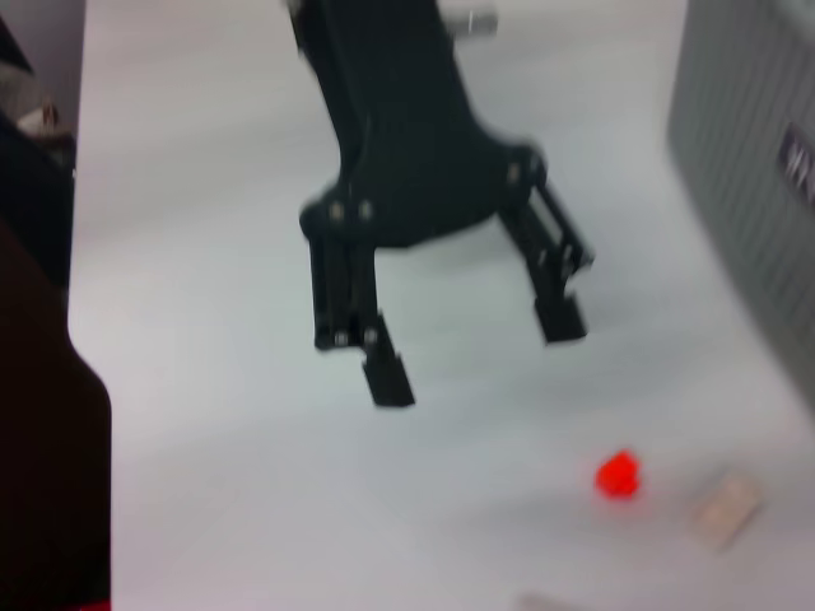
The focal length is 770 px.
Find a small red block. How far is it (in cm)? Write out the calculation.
Position in the image: (618, 476)
Opposite edges: (618, 453), (618, 498)
Apparent size = 498 − 453 = 45 px
Physical size ≈ 1.9 cm
Distance = focal length × physical size / apparent size = 770 × 1.9 / 45 = 32.5 cm
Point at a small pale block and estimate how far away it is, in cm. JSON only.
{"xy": [726, 512], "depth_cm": 33.3}
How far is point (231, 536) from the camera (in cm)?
35.1
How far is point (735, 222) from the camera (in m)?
0.362
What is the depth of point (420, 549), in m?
0.339
